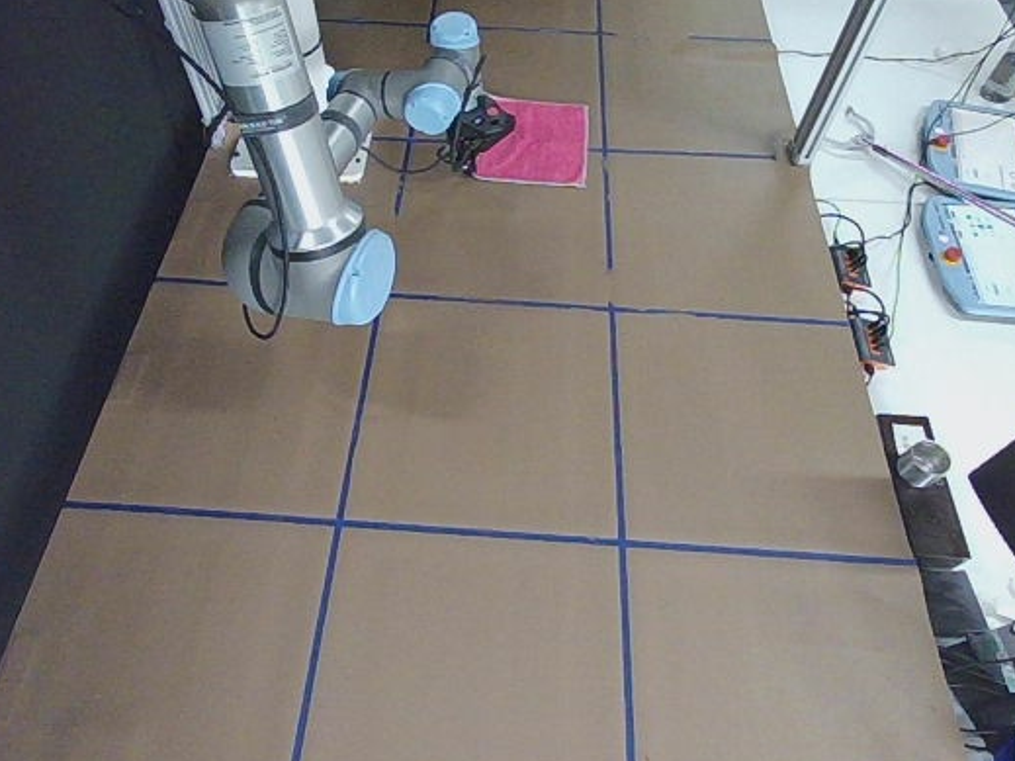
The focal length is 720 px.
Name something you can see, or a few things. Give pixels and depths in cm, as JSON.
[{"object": "long grabber stick tool", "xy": [869, 137], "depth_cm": 161.7}, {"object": "silver metal cup", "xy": [926, 462], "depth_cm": 108.7}]
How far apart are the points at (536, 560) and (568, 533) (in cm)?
5.9
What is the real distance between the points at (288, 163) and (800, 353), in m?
0.872
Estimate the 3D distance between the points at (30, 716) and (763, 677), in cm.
90.8
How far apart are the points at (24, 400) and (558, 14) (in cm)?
139.2
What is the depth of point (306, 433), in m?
1.100
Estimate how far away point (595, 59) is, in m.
1.634
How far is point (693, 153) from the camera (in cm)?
145.5
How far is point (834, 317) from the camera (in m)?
1.220
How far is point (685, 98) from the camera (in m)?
1.564
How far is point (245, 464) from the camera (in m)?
1.072
